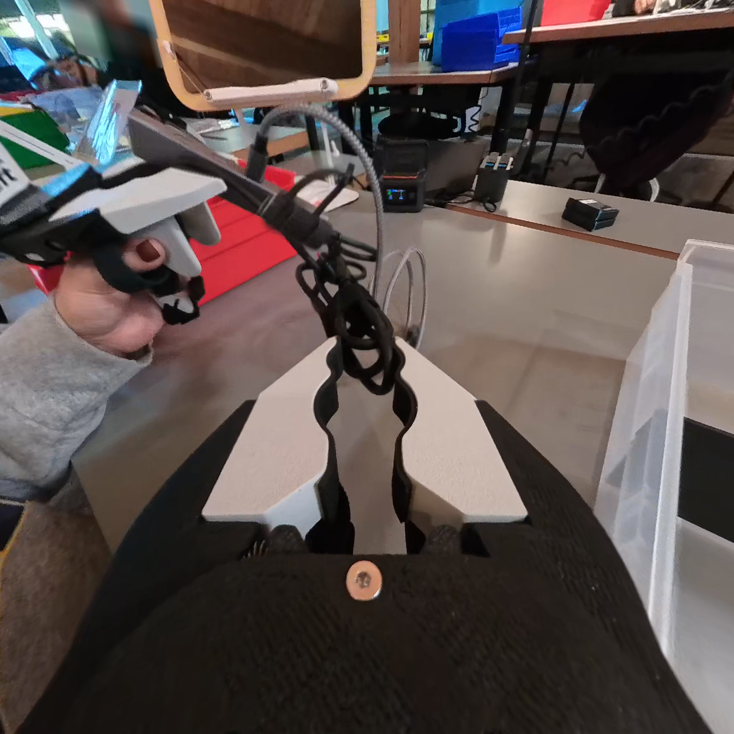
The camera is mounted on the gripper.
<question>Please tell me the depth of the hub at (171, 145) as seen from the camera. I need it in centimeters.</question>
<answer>15.8cm.</answer>
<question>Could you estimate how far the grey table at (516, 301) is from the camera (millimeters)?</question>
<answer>341mm.</answer>
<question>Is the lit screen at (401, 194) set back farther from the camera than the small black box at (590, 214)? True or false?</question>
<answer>True.</answer>
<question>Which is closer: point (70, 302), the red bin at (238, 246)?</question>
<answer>Point (70, 302).</answer>
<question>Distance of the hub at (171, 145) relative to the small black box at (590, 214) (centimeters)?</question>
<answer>49.9cm.</answer>
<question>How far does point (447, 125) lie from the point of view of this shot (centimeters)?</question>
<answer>217.5cm.</answer>
